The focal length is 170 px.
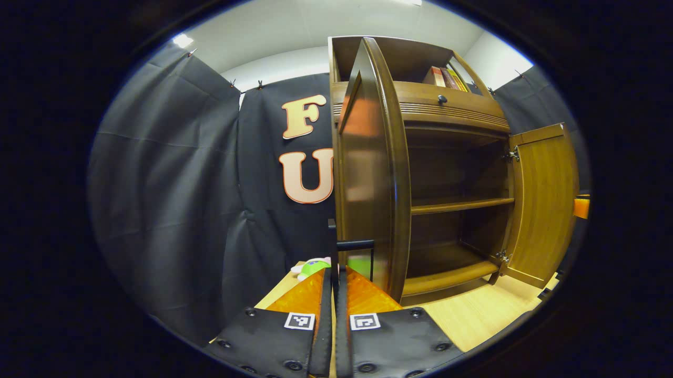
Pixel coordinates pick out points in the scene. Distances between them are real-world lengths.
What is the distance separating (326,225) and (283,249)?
1.184ft

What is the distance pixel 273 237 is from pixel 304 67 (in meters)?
1.43

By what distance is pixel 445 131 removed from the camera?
341 mm

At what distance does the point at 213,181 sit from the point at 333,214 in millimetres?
669

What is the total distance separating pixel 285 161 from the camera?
2.937 ft

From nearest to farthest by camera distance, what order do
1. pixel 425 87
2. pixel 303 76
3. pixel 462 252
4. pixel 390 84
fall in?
1. pixel 390 84
2. pixel 425 87
3. pixel 462 252
4. pixel 303 76

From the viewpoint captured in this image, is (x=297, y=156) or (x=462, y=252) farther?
(x=297, y=156)

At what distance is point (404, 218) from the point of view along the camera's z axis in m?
0.11

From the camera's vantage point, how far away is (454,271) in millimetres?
435

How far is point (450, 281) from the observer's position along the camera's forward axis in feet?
1.28

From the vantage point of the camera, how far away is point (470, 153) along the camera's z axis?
557 mm

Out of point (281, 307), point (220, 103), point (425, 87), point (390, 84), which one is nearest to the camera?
point (281, 307)

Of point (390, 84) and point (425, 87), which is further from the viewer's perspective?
point (425, 87)

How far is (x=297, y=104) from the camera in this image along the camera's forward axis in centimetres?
88.6

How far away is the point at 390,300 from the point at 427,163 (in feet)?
2.39

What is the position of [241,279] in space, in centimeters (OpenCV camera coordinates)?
(-51.7, 54.5, 69.9)

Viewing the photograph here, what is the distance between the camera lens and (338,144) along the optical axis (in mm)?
365

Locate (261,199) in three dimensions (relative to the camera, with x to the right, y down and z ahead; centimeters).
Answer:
(-44.5, 5.5, 93.9)

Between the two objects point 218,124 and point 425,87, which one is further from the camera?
point 218,124

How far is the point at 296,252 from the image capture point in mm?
966

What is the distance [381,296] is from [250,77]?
1.99 metres

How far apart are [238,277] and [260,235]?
329 mm

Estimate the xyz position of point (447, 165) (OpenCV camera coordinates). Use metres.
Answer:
(0.522, -0.141, 0.652)
